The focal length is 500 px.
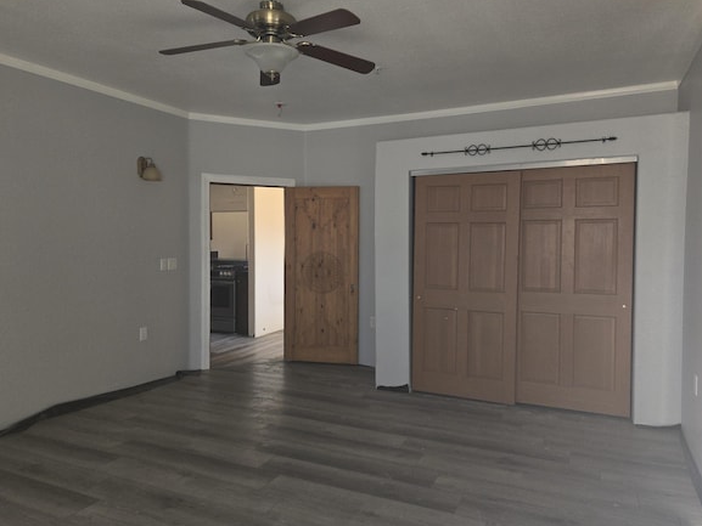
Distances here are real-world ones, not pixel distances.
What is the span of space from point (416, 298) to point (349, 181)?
172 centimetres

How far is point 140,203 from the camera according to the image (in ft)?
15.6

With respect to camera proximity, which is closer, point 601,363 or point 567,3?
point 567,3

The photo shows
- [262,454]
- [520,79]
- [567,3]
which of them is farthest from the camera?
[520,79]

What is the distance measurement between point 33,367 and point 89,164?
170cm

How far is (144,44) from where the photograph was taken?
3.39 m

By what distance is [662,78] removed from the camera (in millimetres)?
4015

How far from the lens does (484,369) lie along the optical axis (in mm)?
4447

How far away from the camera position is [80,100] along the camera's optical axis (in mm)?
4175

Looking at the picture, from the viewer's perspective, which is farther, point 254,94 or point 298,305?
point 298,305

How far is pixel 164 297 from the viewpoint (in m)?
5.07

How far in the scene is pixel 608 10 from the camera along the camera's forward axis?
2854 millimetres

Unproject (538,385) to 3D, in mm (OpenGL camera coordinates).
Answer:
(1603, -1050, -4316)

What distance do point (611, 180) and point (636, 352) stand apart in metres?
1.37

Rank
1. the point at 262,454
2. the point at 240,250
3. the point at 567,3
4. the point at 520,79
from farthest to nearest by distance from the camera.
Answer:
the point at 240,250
the point at 520,79
the point at 262,454
the point at 567,3

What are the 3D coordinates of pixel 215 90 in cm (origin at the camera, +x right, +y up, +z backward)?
(-120, 154, -444)

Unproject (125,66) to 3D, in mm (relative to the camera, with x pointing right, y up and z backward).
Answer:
(-1729, 1515, -3832)

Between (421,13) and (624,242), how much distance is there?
242 centimetres

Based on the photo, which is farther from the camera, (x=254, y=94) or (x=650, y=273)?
(x=254, y=94)

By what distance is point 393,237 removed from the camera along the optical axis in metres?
4.72

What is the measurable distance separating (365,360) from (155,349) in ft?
7.27

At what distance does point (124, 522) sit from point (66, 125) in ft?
10.1

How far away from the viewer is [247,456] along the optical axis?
3.33 meters
